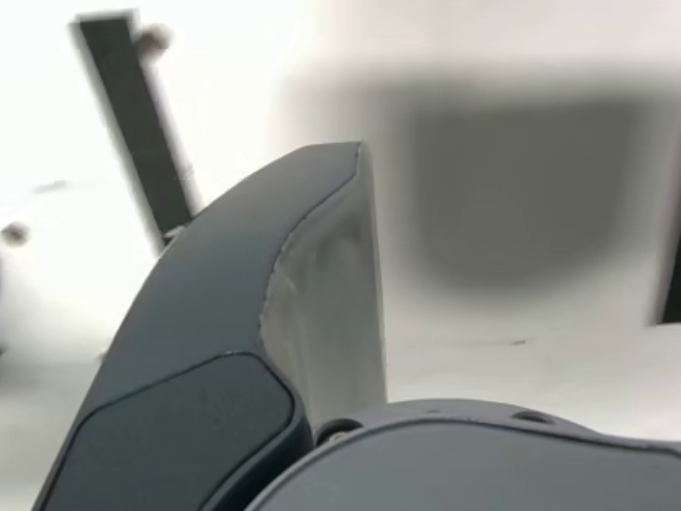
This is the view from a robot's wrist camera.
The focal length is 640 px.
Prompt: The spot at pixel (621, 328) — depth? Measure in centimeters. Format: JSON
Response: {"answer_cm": 25.9}

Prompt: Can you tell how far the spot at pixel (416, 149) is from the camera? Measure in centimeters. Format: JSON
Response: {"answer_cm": 21.2}

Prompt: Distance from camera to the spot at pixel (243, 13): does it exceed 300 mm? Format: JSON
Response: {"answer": false}

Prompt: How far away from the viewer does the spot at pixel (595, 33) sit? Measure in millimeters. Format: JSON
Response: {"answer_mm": 183}

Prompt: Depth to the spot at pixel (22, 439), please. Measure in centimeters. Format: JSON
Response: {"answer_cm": 32.6}

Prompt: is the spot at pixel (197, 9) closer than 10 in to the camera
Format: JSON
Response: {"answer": true}

